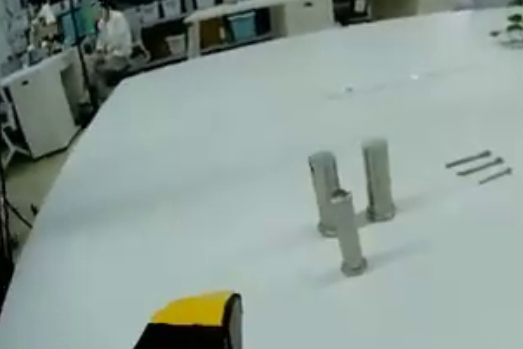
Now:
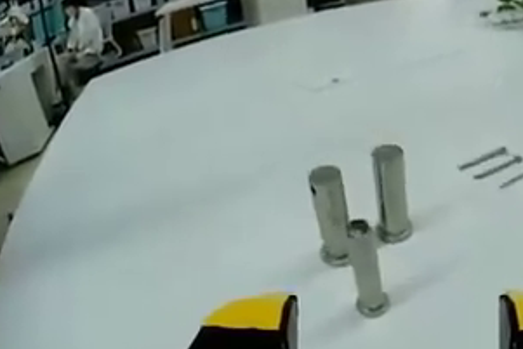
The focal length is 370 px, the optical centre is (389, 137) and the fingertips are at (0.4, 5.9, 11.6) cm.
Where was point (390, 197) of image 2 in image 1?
[377, 182]
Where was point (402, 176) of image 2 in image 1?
[386, 165]
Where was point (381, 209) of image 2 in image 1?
[369, 193]
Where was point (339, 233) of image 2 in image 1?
[331, 207]
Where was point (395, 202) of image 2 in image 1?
[381, 187]
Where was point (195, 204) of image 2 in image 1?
[213, 187]
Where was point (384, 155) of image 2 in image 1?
[372, 146]
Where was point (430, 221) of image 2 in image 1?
[412, 206]
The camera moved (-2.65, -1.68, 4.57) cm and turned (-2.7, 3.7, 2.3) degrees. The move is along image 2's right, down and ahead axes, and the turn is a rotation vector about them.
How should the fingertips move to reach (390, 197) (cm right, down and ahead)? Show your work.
Match in image 1: (377, 182)
Lens distortion: small
With the camera's turn undone = (377, 182) rotated by (2.7, -3.7, -2.3) degrees = (355, 165)
Disparity in x = 355 − 390 = -35 px
Pixels from centre = 355 − 389 = -34 px
Depth = (focal length × move right − pixels from centre × move ahead) / disparity = (370 × (-2.65) − (-34) × 4.57) / (-35) = (-980.5 − (-155.38)) / (-35) = -825.12 / (-35) = 23.6 cm
Right of the camera = (x − centre x) × depth / focal length = (390 − 389) × 23.6 / 370 = 0.1 cm
Down from the camera = (y − centre y) × depth / focal length = (197 − 137) × 23.6 / 370 = 3.8 cm
From the fingertips = (right, down, depth) − fingertips = (0.1, 3.8, 23.6) − (0.4, 5.9, 11.6) = (-0.3, -2.1, 12.0) cm
Would the fingertips close on that exact spot? no
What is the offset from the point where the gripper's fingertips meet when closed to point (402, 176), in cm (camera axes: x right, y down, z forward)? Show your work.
Match in image 1: (386, 165)
Lens distortion: small
With the camera's turn undone = (386, 165) rotated by (2.7, -3.7, -2.3) degrees = (363, 148)
Disparity in x = 363 − 402 = -39 px
Pixels from centre = 363 − 389 = -26 px
Depth = (focal length × move right − pixels from centre × move ahead) / disparity = (370 × (-2.65) − (-26) × 4.57) / (-39) = (-980.5 − (-118.82)) / (-39) = -861.68 / (-39) = 22.1 cm
Right of the camera = (x − centre x) × depth / focal length = (402 − 389) × 22.1 / 370 = 0.8 cm
Down from the camera = (y − centre y) × depth / focal length = (176 − 137) × 22.1 / 370 = 2.3 cm
From the fingertips = (right, down, depth) − fingertips = (0.8, 2.3, 22.1) − (0.4, 5.9, 11.6) = (0.4, -3.6, 10.5) cm
Would the fingertips close on that exact spot? no
